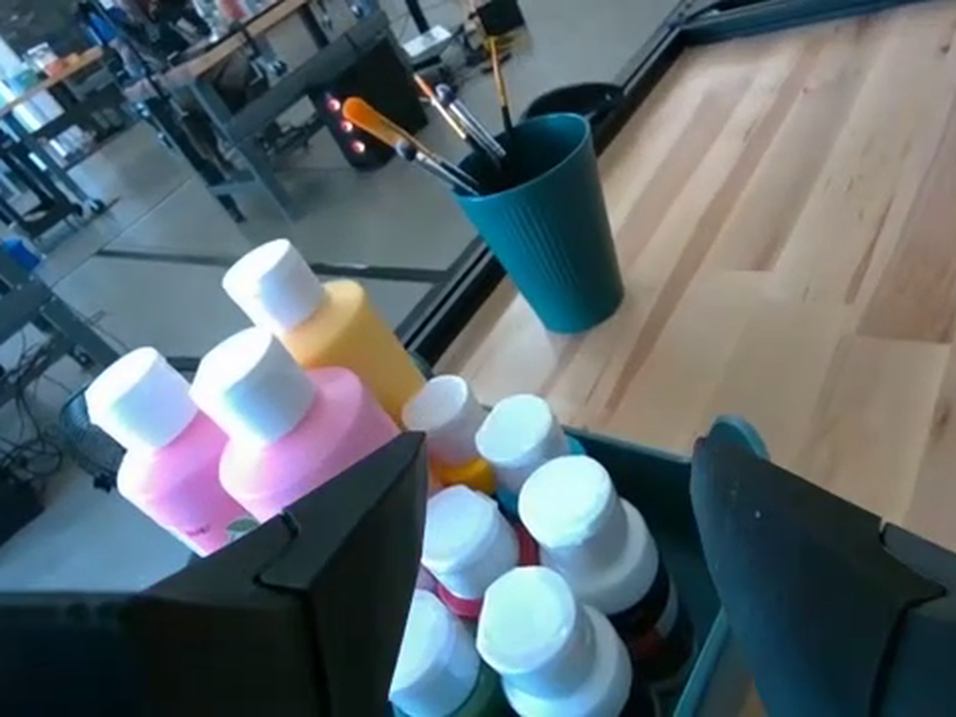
For a loop over y counting down from height-1 in top-left-origin pixel coordinates, which is reached first, the white-capped small paint bottle at (550,646) or the teal cup?
the white-capped small paint bottle
In this photo, which way should my eyes move to go from the white-capped small paint bottle at (550,646) to the pink bottle at (303,419), right or left?
left
If the photo were cut vertically halfway between the white-capped small paint bottle at (550,646) and the pink bottle at (303,419), would the white-capped small paint bottle at (550,646) be on the right or left piece?
right
